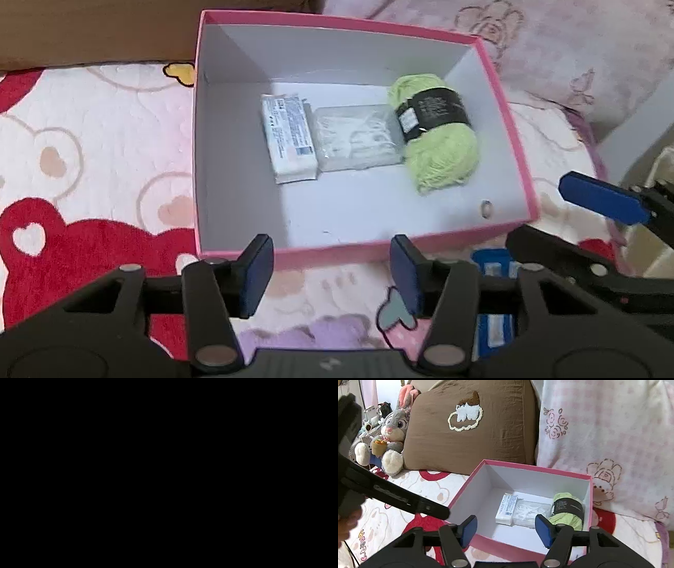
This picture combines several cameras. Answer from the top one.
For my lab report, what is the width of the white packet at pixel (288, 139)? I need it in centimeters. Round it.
Approximately 4 cm.
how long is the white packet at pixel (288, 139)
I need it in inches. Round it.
Approximately 4 in.
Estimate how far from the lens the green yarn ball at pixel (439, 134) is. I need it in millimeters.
Approximately 370 mm.
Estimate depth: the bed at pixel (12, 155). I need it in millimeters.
Approximately 305 mm.
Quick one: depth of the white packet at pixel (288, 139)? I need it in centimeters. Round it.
Approximately 37 cm.
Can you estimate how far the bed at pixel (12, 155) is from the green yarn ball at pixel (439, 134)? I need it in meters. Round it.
Approximately 0.44 m.
